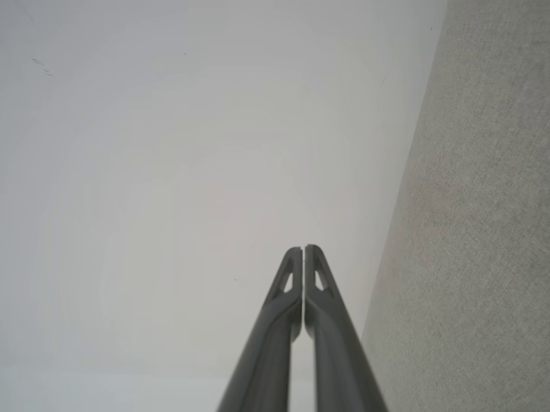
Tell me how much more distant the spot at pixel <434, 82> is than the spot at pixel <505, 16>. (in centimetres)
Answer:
12.3
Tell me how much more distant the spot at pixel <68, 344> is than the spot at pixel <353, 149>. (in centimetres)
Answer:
23.3
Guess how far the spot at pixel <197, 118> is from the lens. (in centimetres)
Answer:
52.8
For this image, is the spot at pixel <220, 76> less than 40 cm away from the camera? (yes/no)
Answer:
no
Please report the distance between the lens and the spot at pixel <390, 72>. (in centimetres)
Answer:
49.0
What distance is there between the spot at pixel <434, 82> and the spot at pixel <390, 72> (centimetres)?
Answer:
20.9
